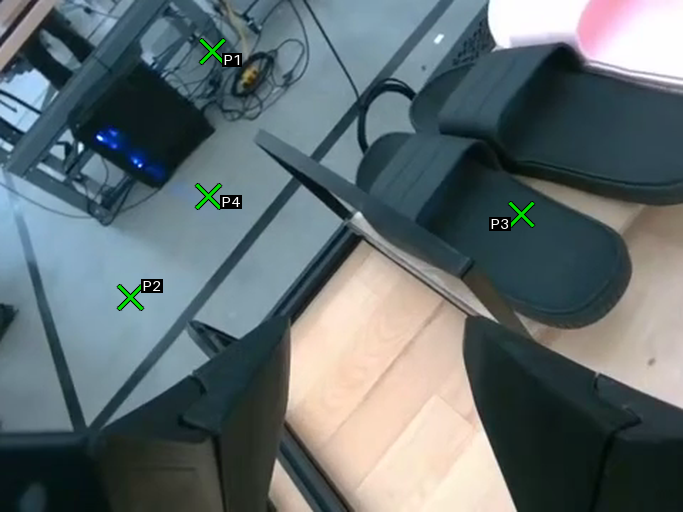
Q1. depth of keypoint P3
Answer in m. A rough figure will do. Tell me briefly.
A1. About 0.3 m from the camera.

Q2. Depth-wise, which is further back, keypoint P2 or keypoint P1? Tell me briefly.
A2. I think keypoint P1.

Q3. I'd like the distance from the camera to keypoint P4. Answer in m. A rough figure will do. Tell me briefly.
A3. 2.2 m or so.

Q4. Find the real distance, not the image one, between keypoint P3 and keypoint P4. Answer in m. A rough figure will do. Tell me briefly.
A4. That's roughly 2.1 m.

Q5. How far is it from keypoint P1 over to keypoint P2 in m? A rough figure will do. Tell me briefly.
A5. Roughly 1.5 m.

